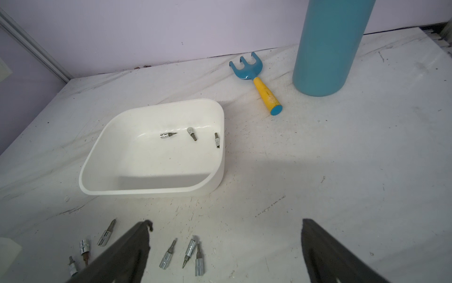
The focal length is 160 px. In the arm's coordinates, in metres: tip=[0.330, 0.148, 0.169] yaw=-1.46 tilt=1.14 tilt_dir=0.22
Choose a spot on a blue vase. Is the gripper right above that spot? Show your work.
Blue vase: at (336, 20)
Where the gripper would land: (249, 252)
Error right in the picture ≈ 0.160 m
Error up in the picture ≈ 0.242 m
Picture right, in the arm's axes = (cos(yaw), sin(yaw)) = (cos(-1.46), sin(-1.46)) = (0.111, -0.994)
Picture up, in the arm's axes = (-sin(yaw), cos(yaw)) = (0.994, 0.111)
Move = error right × picture right + error up × picture up = 0.160 × (0.111, -0.994) + 0.242 × (0.994, 0.111) = (0.258, -0.132) m
Goal = tip + move = (0.330, 0.148) + (0.258, -0.132) = (0.588, 0.016) m
Length of the move = √(0.258² + (-0.132)²) = 0.290 m
Lined up (within 0.02 m)? 0.290 ≥ 0.02, so no
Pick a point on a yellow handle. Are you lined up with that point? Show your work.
Yellow handle: at (272, 103)
Where the gripper would land: (249, 252)
Error right in the picture ≈ 0.069 m
Error up in the picture ≈ 0.223 m
Picture right, in the arm's axes = (cos(yaw), sin(yaw)) = (cos(-1.46), sin(-1.46)) = (0.111, -0.994)
Picture up, in the arm's axes = (-sin(yaw), cos(yaw)) = (0.994, 0.111)
Move = error right × picture right + error up × picture up = 0.069 × (0.111, -0.994) + 0.223 × (0.994, 0.111) = (0.229, -0.044) m
Goal = tip + move = (0.330, 0.148) + (0.229, -0.044) = (0.559, 0.104) m
Length of the move = √(0.229² + (-0.044)²) = 0.233 m
Lined up (within 0.02 m)? 0.233 ≥ 0.02, so no
